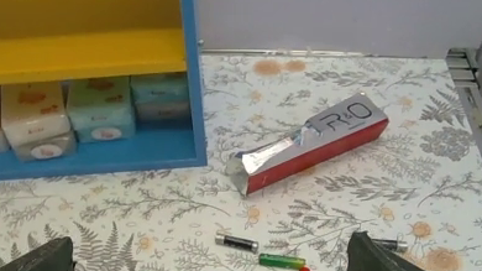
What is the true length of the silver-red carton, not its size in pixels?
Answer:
about 18.9 cm
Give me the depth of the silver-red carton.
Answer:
about 51.6 cm
